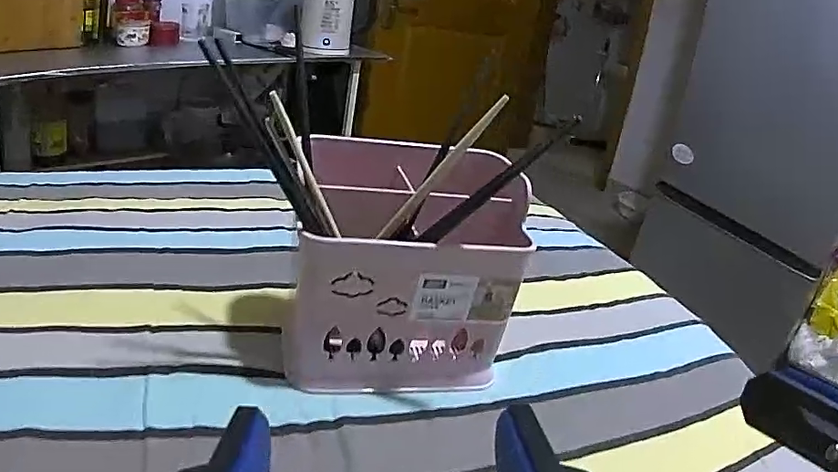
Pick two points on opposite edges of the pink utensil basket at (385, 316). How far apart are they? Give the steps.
Physical size ≈ 14.0 cm
Edges: (296, 257), (518, 290)
Size in pixels = √((518 - 296)² + (290 - 257)²) = 224 px
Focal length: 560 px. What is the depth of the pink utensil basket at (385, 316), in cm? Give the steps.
Depth = focal length · physical size / size in pixels = 560 · 14.0 / 224 = 35.0 cm
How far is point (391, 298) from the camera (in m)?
0.335
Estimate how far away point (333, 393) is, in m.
0.359
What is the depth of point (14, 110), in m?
1.223
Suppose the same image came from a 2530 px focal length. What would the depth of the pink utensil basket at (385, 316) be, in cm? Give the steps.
Depth = focal length · physical size / size in pixels = 2530 · 14.0 / 224 = 158.1 cm
